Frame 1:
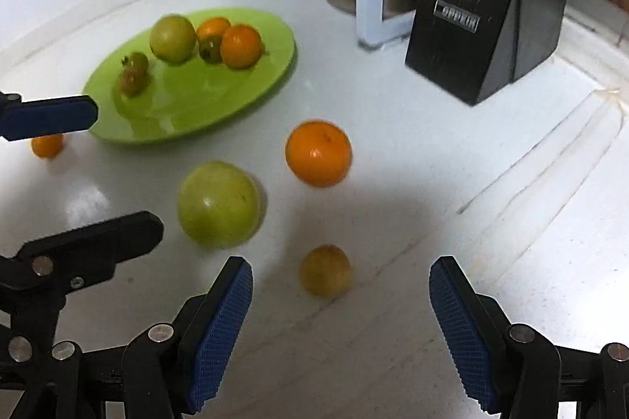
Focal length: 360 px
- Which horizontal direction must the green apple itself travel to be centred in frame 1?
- right
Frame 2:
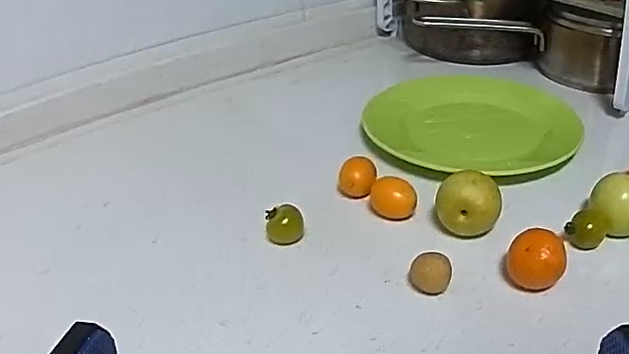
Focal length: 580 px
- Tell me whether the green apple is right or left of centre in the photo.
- right
